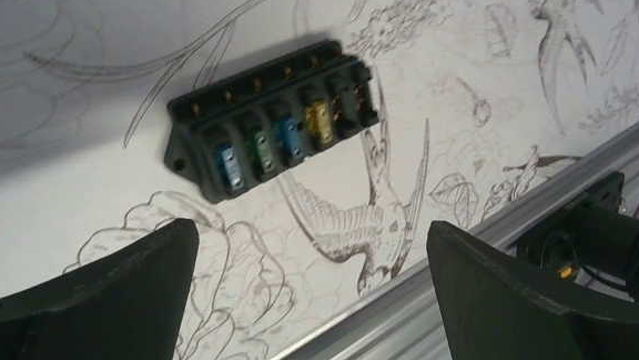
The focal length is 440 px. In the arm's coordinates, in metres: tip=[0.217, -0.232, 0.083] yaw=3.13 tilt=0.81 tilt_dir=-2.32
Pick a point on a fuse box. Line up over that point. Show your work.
Fuse box: at (274, 119)
Going straight down, the gripper lands at: (240, 192)
Offset right in the picture ≈ 0.019 m
Offset up in the picture ≈ 0.029 m
Picture right, in the arm's axes = (cos(yaw), sin(yaw)) = (cos(3.13), sin(3.13)) = (-1.000, 0.012)
Picture up, in the arm's axes = (-sin(yaw), cos(yaw)) = (-0.012, -1.000)
Move = offset right × picture right + offset up × picture up = 0.019 × (-1.000, 0.012) + 0.029 × (-0.012, -1.000) = (-0.019, -0.029) m
Target = tip + move = (0.217, -0.232) + (-0.019, -0.029) = (0.198, -0.261) m
Length of the move = √((-0.019)² + (-0.029)²) = 0.035 m
Lined up before the move (within 0.02 m)? 0.035 ≥ 0.02, so no
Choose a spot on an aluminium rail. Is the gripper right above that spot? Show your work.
Aluminium rail: at (404, 352)
Going straight down, the gripper lands at: (240, 192)
Offset right in the picture ≈ 0.152 m
Offset up in the picture ≈ -0.181 m
Picture right, in the arm's axes = (cos(yaw), sin(yaw)) = (cos(3.13), sin(3.13)) = (-1.000, 0.012)
Picture up, in the arm's axes = (-sin(yaw), cos(yaw)) = (-0.012, -1.000)
Move = offset right × picture right + offset up × picture up = 0.152 × (-1.000, 0.012) + (-0.181) × (-0.012, -1.000) = (-0.150, 0.183) m
Target = tip + move = (0.217, -0.232) + (-0.150, 0.183) = (0.067, -0.049) m
Length of the move = √((-0.150)² + 0.183²) = 0.237 m
Lined up (within 0.02 m)? 0.237 ≥ 0.02, so no
